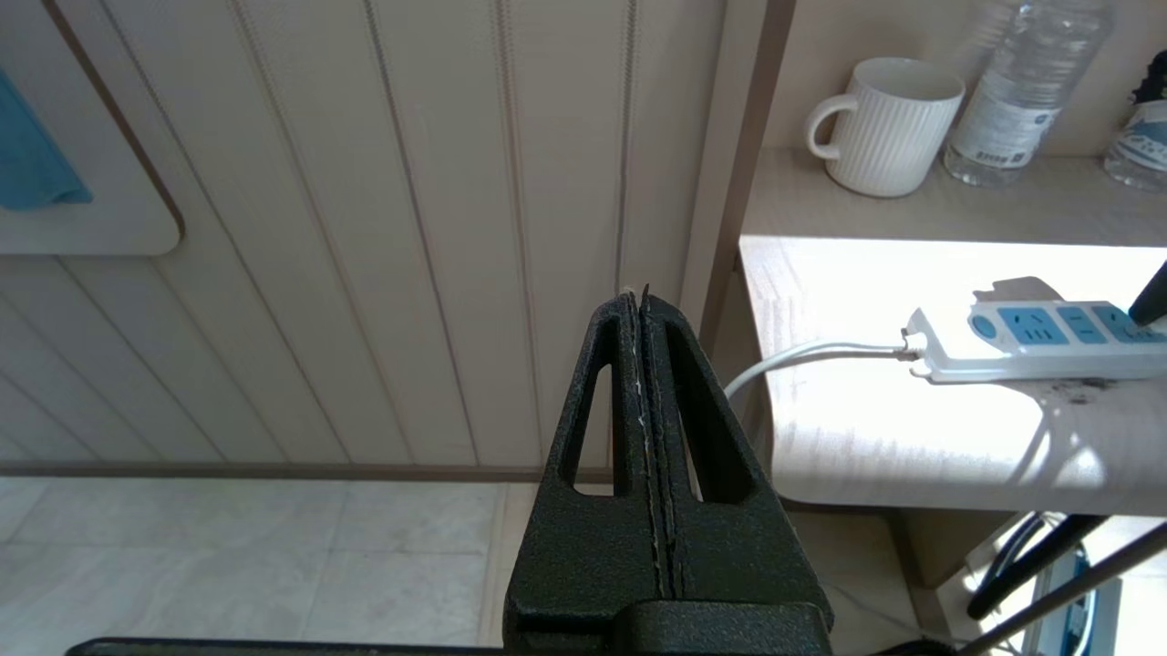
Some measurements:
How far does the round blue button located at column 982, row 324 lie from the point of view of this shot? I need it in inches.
15.5 in
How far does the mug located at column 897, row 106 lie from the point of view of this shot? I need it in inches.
18.7 in
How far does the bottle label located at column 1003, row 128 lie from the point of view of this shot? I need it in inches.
20.0 in
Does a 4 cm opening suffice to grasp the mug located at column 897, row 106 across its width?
No
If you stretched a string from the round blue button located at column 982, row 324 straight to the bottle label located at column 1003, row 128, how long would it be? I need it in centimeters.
22.7 cm
